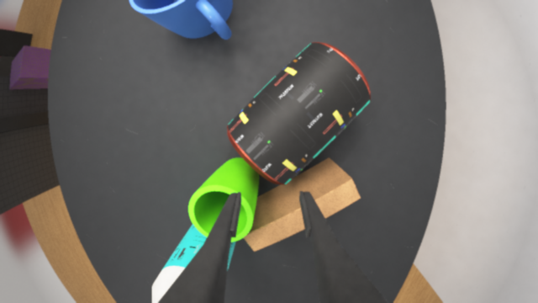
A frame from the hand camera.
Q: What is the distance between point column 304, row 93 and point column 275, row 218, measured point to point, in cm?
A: 10.0 cm
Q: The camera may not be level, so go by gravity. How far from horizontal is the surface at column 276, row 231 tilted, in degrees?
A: 0 deg
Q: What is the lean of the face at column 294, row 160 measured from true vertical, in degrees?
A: 57 deg
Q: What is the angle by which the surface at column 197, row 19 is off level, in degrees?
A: 87 deg
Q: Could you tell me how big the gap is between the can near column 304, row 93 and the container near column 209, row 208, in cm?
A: 1.4 cm
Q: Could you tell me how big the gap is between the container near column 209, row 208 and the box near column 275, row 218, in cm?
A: 0.7 cm
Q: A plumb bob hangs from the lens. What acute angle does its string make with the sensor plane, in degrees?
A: 78 deg
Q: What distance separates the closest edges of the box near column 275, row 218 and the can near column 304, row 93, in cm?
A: 1.3 cm
